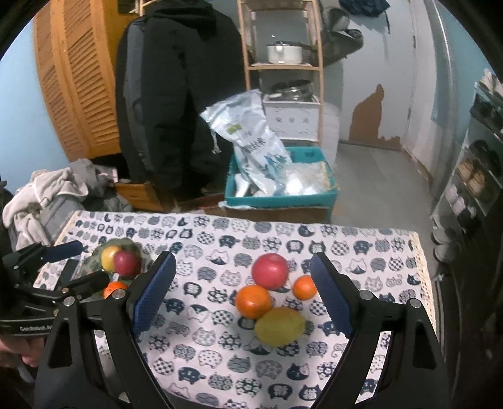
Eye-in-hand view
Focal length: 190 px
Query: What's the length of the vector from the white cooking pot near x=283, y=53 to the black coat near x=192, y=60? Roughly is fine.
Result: 34 cm
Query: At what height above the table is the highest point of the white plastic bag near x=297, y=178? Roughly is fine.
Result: 5 cm
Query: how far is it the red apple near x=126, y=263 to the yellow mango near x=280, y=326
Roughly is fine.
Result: 34 cm
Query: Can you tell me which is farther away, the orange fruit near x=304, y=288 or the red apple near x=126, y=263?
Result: the red apple
